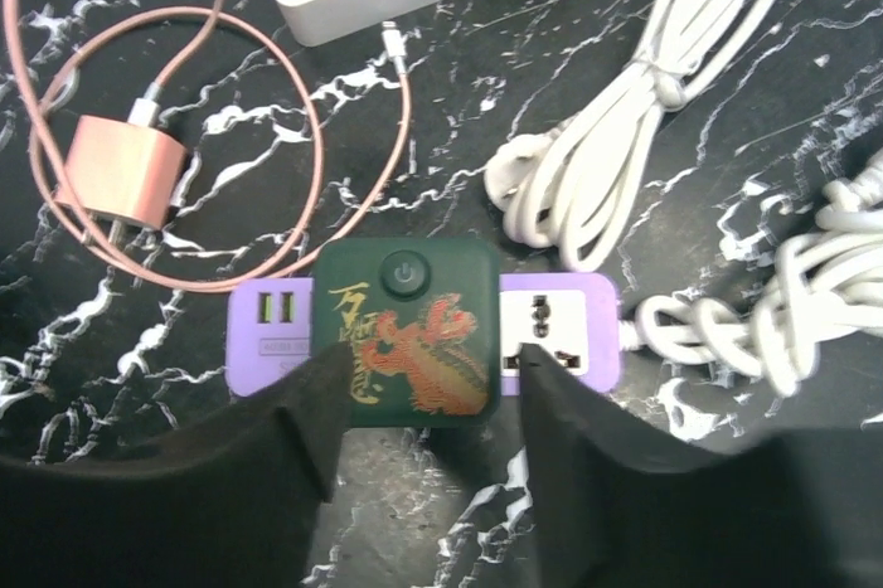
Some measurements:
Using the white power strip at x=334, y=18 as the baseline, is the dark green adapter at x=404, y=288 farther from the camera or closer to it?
closer
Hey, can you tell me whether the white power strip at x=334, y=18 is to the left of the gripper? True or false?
true
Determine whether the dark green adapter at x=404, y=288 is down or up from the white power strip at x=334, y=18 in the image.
down
